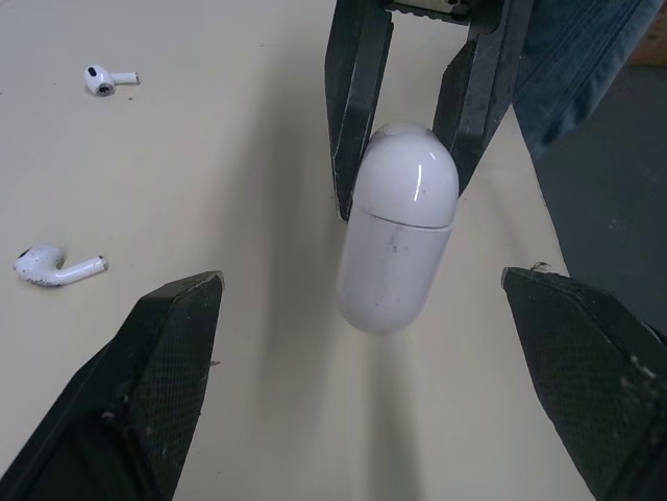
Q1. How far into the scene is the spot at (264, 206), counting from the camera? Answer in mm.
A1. 205 mm

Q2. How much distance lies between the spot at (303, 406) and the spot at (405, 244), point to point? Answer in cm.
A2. 9.0 cm

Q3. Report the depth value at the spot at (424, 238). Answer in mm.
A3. 79 mm

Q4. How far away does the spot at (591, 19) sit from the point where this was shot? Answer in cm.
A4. 66.7 cm

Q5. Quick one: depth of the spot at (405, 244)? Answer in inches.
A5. 3.1 in

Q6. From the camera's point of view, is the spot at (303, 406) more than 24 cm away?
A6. no

